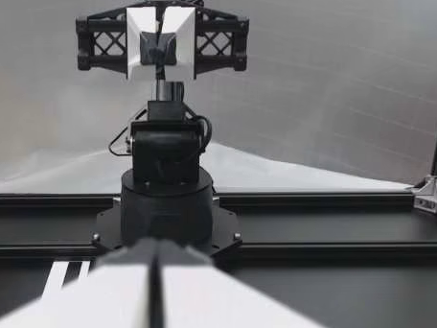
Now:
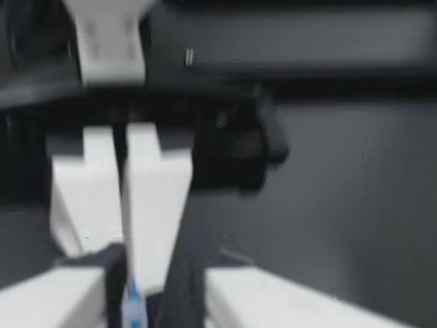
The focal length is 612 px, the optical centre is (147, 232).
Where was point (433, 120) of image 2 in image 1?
[407, 262]
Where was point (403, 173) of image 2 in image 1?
[386, 288]
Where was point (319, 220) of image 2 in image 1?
[327, 310]
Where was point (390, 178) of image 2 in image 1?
[376, 291]
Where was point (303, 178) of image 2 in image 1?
[316, 290]
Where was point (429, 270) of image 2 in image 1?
out of view
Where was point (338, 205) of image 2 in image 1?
[340, 303]
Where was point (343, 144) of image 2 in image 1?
[344, 273]
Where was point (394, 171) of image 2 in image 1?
[379, 287]
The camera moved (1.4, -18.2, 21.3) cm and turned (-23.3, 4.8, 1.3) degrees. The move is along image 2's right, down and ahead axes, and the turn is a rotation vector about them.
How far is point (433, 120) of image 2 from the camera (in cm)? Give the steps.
Match in image 1: (407, 262)
Lens distortion: small
With the camera's turn undone = (407, 262) rotated by (23.3, -4.8, -1.3) degrees = (361, 1)
Parallax in y = 1 − 120 = -119 px
Pixels from centre = 1 − 232 = -231 px
Depth = (focal length × move down − pixels from centre × move ahead) ÷ parallax = (612 × (-18.2) − (-231) × 21.3) ÷ (-119) = (-11138.4 − (-4920.3)) ÷ (-119) = -6218.1 ÷ (-119) = 52.3 cm
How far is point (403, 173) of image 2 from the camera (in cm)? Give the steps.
Match in image 1: (386, 288)
Lens distortion: small
With the camera's turn undone = (386, 288) rotated by (23.3, -4.8, -1.3) degrees = (336, 29)
Parallax in y = 29 − 173 = -144 px
Pixels from centre = 29 − 232 = -203 px
Depth = (focal length × move down − pixels from centre × move ahead) ÷ parallax = (612 × (-18.2) − (-203) × 21.3) ÷ (-144) = (-11138.4 − (-4323.9)) ÷ (-144) = -6814.5 ÷ (-144) = 47.3 cm
